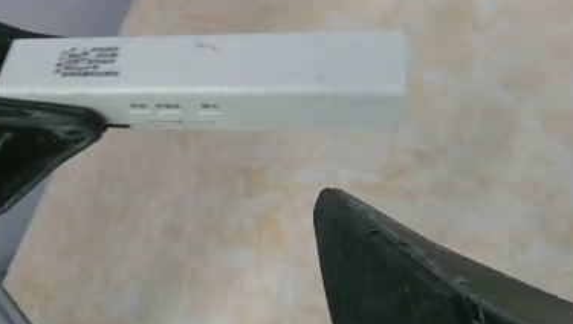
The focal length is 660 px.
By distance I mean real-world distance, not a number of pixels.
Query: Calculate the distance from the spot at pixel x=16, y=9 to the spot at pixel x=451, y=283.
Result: ~76.1 centimetres.
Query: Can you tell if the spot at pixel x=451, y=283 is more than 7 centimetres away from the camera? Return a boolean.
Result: True
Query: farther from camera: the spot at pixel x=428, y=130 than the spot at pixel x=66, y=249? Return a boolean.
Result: False
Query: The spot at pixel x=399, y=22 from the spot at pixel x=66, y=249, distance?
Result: ~42.1 centimetres.
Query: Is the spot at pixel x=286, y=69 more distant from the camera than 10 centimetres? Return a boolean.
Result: True
